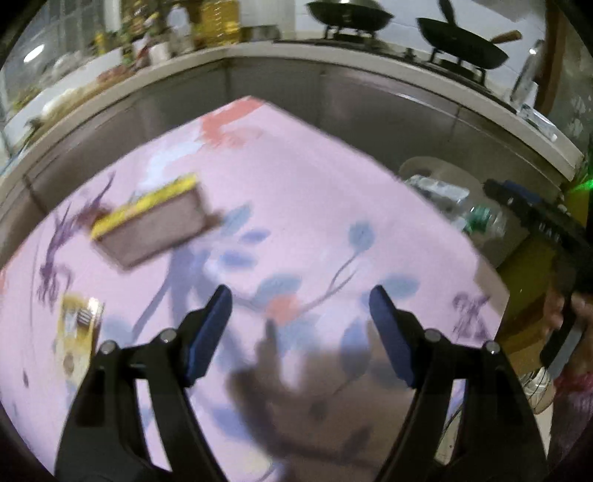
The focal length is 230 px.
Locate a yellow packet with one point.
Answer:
(75,329)

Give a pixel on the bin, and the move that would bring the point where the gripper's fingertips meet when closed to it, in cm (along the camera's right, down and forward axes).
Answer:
[426,167], offset (26.0, -17.4, 27.1)

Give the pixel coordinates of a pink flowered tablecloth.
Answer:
(296, 193)

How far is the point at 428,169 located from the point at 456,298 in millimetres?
296

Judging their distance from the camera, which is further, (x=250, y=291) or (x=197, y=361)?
(x=250, y=291)

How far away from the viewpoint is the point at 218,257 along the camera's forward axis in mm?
217

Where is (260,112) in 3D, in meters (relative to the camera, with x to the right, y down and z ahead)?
(-0.076, -0.243, 0.401)

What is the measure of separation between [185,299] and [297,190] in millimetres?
177

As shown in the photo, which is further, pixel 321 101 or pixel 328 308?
pixel 321 101

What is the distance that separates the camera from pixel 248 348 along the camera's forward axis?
0.549ft

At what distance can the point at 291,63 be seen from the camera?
534 millimetres

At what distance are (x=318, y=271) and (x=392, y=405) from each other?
0.471 feet

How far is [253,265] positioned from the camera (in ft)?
0.703

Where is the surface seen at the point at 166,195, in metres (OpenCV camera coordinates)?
(-0.121, -0.036, 0.181)

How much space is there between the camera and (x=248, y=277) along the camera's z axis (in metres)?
0.207

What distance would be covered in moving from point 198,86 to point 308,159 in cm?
61.6

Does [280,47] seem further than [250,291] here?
Yes

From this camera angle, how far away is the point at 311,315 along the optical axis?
0.188 m

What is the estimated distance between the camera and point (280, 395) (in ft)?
0.478

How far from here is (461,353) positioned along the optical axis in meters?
0.062
